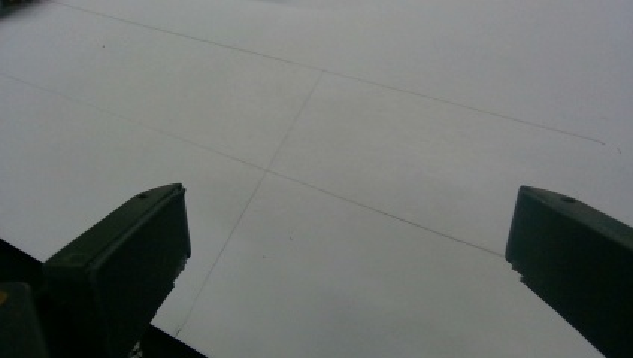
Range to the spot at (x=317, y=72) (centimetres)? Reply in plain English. I'd say 24.9 cm.
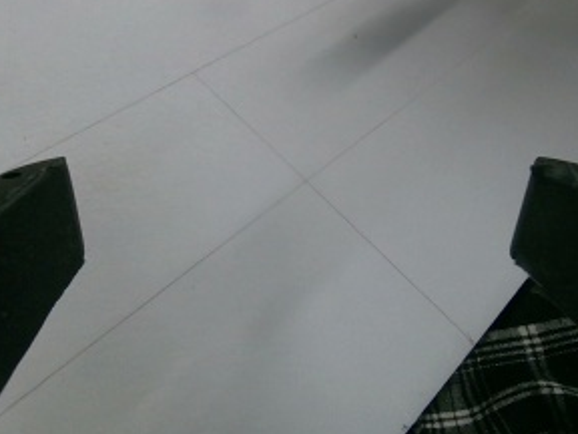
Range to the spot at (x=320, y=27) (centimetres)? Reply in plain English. I'd say 27.5 cm.
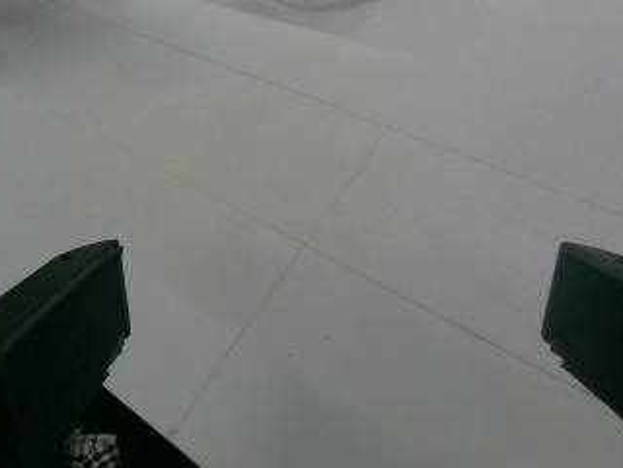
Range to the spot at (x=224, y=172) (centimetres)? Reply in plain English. I'd say 24.9 cm.
